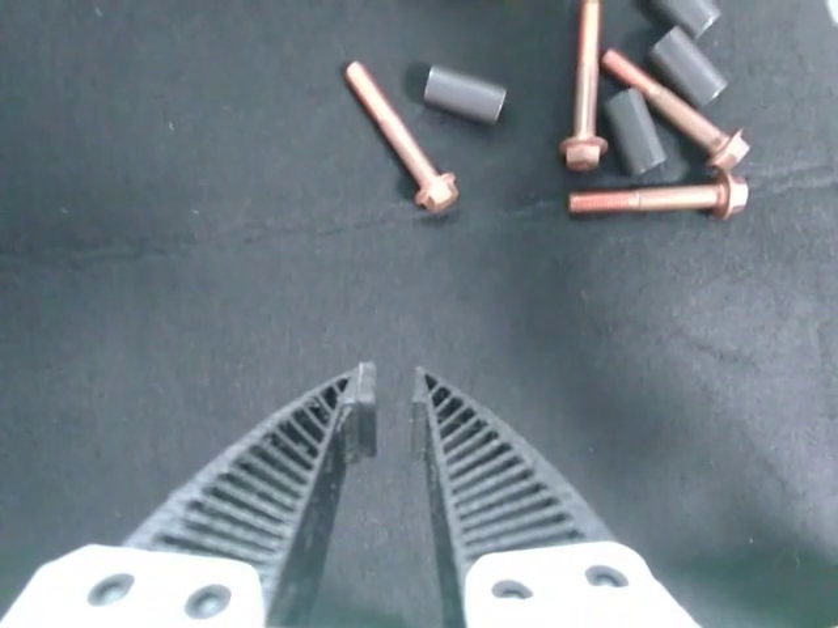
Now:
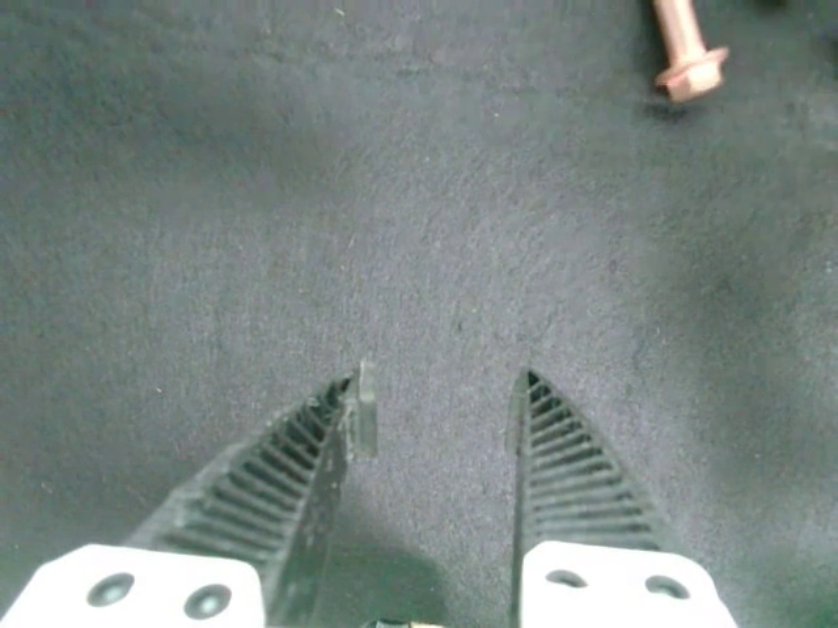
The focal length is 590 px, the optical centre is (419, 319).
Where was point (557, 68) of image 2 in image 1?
[351, 211]
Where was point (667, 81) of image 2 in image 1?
[421, 201]
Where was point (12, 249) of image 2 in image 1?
out of view
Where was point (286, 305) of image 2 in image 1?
[200, 424]
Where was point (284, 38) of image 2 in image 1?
[162, 238]
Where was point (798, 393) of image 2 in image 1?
[598, 393]
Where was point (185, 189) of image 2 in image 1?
[111, 357]
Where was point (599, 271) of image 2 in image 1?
[422, 340]
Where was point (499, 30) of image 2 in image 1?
[306, 197]
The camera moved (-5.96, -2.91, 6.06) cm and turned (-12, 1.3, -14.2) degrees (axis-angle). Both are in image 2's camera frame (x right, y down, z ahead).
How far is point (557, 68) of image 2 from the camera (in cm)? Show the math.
Same point in image 1: (351, 211)
Lens distortion: small
Corrected for the turn = (351, 211) rotated by (12, -1.3, 14.2) degrees = (379, 60)
Disparity in x = 379 − 557 = -178 px
Pixels from centre = 379 − 419 = -40 px
Depth = (focal length × move right − pixels from centre × move ahead) / disparity = (590 × (-5.96) − (-40) × 6.06) / (-178) = (-3516.4 − (-242.4)) / (-178) = -3274 / (-178) = 18.4 cm
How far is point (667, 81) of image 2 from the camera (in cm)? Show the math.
Same point in image 1: (421, 201)
Lens distortion: small
Corrected for the turn = (421, 201) rotated by (12, -1.3, 14.2) degrees = (454, 69)
Disparity in x = 454 − 667 = -213 px
Pixels from centre = 454 − 419 = 35 px
Depth = (focal length × move right − pixels from centre × move ahead) / disparity = (590 × (-5.96) − 35 × 6.06) / (-213) = (-3516.4 − 212.1) / (-213) = -3728.5 / (-213) = 17.5 cm
